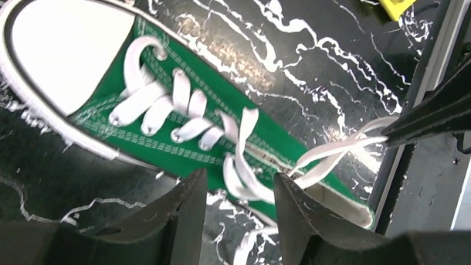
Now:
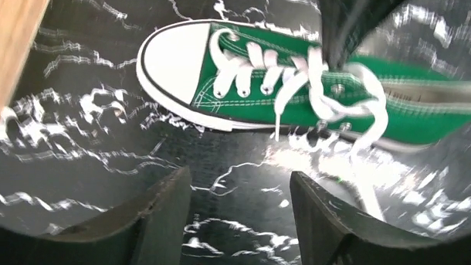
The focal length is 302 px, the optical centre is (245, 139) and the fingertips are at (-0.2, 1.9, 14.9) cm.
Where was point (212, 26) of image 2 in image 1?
[137, 24]
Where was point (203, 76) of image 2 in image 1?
[102, 88]
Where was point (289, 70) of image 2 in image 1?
[216, 131]
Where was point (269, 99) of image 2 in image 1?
[176, 147]
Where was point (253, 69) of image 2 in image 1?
[173, 109]
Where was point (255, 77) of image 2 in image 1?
[170, 119]
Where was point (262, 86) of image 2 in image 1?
[174, 131]
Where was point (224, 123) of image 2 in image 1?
[107, 150]
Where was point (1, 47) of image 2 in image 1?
out of view
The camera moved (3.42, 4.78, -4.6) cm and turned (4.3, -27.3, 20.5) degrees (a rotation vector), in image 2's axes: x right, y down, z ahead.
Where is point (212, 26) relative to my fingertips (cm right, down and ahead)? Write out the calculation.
In image 1: (137, 24)
Lens distortion: small
With the camera's turn undone = (137, 24) rotated by (-4.3, 27.3, -20.5) degrees = (257, 73)
Disparity in y = 73 - 26 = 47 px
Pixels from centre = 73 - 139 = -66 px
Depth = (focal length * move down - pixels from centre * move ahead) / disparity = (302 * 4.78 - (-66) * (-4.6)) / 47 = (1443.56 - 303.6) / 47 = 1139.96 / 47 = 24.3 cm
Right of the camera = (x - centre x) * depth / focal length = (212 - 245) * 24.3 / 302 = -2.7 cm
Down from the camera = (y - centre y) * depth / focal length = (26 - 139) * 24.3 / 302 = -9.1 cm
Offset = (right, down, depth) - fingertips = (-2.7, -9.1, 24.3) - (-0.2, 1.9, 14.9) = (-2.5, -11.0, 9.4) cm
Between the fingers? no
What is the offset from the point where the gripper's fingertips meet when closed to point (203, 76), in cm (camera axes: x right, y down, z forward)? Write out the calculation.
In image 1: (102, 88)
Lens distortion: small
With the camera's turn undone = (102, 88) rotated by (-4.3, 27.3, -20.5) degrees = (249, 138)
Disparity in y = 138 - 76 = 62 px
Pixels from centre = 138 - 139 = -1 px
Depth = (focal length * move down - pixels from centre * move ahead) / disparity = (302 * 4.78 - (-1) * (-4.6)) / 62 = (1443.56 - 4.6) / 62 = 1438.96 / 62 = 23.2 cm
Right of the camera = (x - centre x) * depth / focal length = (203 - 245) * 23.2 / 302 = -3.2 cm
Down from the camera = (y - centre y) * depth / focal length = (76 - 139) * 23.2 / 302 = -4.8 cm
Offset = (right, down, depth) - fingertips = (-3.2, -4.8, 23.2) - (-0.2, 1.9, 14.9) = (-3.0, -6.7, 8.3) cm
Between the fingers? no
